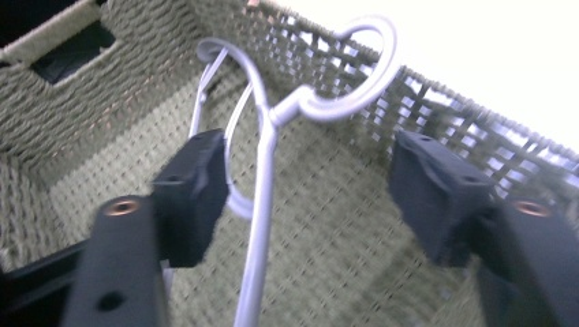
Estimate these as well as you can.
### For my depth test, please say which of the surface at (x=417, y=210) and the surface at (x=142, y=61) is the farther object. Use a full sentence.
Given the surface at (x=417, y=210) and the surface at (x=142, y=61), the farther one from the lens is the surface at (x=142, y=61).

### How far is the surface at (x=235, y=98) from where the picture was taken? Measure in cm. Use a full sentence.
By my estimate, the surface at (x=235, y=98) is 31.4cm from the camera.

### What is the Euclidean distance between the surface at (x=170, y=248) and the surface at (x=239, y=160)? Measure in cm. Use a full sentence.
The distance separating the surface at (x=170, y=248) and the surface at (x=239, y=160) is roughly 20.1cm.

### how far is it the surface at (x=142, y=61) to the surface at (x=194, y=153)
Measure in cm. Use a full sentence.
The segment joining the surface at (x=142, y=61) and the surface at (x=194, y=153) has a length of 29.8cm.

